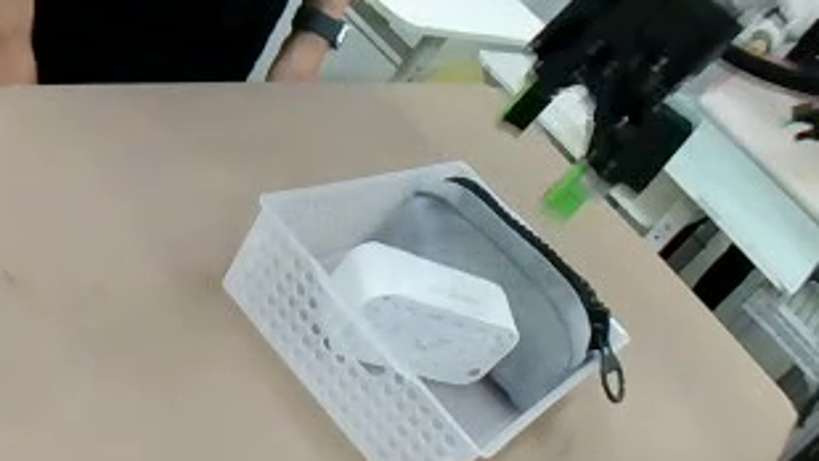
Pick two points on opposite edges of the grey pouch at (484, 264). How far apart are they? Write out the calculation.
Real size ≈ 18.3 cm
Endpoints: (424, 190), (572, 373)
Apparent size = √((572 - 424)² + (373 - 190)²) = 235 px
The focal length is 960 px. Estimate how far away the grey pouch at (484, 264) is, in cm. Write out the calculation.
Depth = focal length · real size / apparent size = 960 · 18.3 / 235 = 74.8 cm
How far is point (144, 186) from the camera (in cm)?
66.0
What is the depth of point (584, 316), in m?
0.699
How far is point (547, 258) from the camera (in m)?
0.716
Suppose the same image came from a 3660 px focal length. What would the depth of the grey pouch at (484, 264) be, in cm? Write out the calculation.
Depth = focal length · real size / apparent size = 3660 · 18.3 / 235 = 285.0 cm
